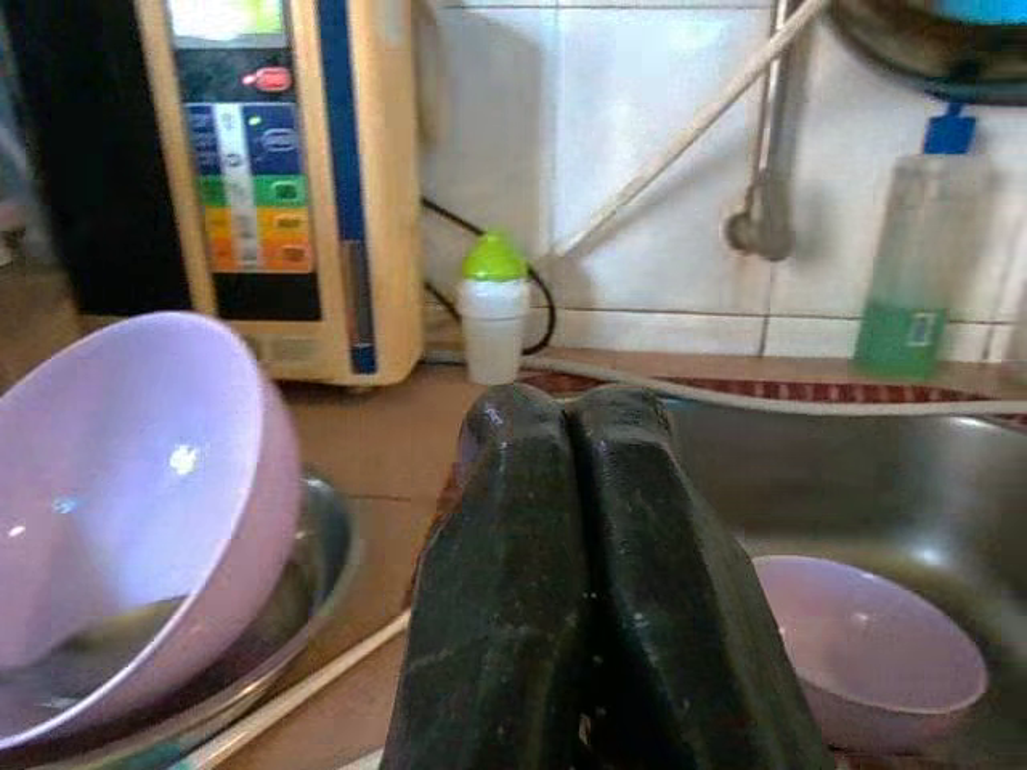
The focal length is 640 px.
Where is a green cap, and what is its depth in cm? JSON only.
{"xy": [495, 257], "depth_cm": 45.6}
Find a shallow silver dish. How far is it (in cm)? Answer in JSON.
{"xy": [313, 586], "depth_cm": 24.1}
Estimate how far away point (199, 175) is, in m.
0.381
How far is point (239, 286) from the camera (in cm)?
40.4
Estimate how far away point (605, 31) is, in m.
0.490
